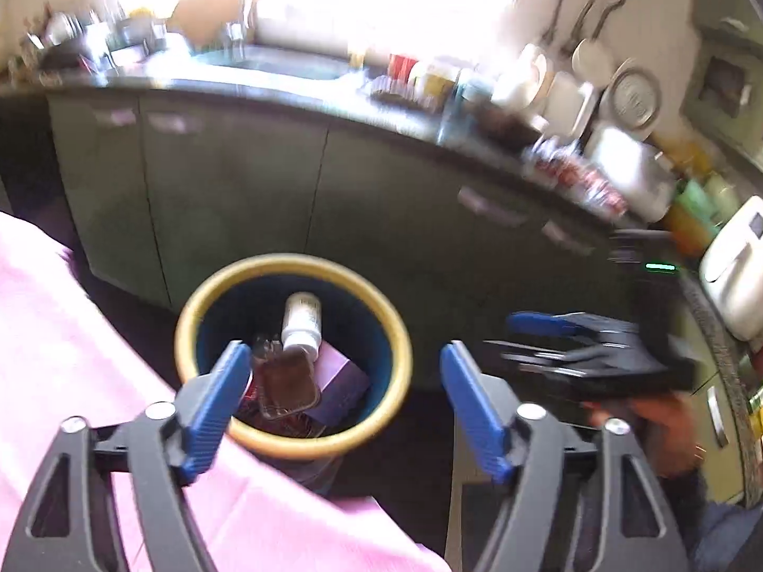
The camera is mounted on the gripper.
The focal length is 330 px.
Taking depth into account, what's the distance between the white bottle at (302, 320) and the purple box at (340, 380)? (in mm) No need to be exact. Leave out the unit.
80

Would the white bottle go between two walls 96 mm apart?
Yes

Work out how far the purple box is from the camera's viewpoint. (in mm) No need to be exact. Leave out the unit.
331

